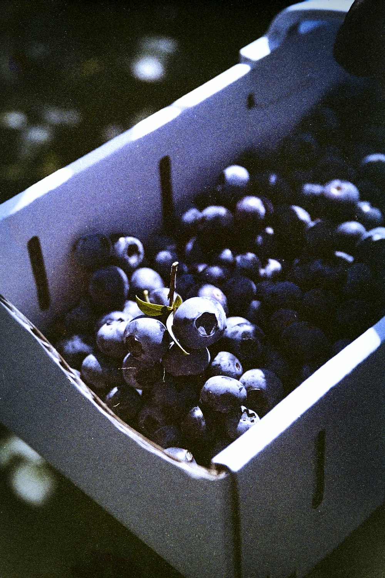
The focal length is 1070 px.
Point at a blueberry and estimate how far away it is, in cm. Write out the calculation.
Position in the image: (199, 322)
Opposite edges: (178, 338), (221, 305)
Size in the image = sqrt((221 - 178)^2 + (338 - 305)^2) = 54 px
True size ≈ 1.6 cm
Depth = focal length * true size / size in the image = 1070 * 1.6 / 54 = 31.7 cm
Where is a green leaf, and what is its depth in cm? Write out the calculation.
Position in the image: (172, 333)
Opposite edges: (167, 317), (185, 355)
Size in the image = sqrt((185 - 167)^2 + (355 - 317)^2) = 42 px
True size ≈ 1.2 cm
Depth = focal length * true size / size in the image = 1070 * 1.2 / 42 = 30.6 cm
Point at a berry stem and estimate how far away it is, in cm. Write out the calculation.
Position in the image: (173, 282)
Opposite edges: (170, 306), (175, 261)
Size in the image = sqrt((175 - 170)^2 + (306 - 261)^2) = 45 px
True size ≈ 1.3 cm
Depth = focal length * true size / size in the image = 1070 * 1.3 / 45 = 30.9 cm
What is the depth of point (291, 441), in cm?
30.1
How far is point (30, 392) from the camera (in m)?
0.335
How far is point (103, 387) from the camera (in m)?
0.335
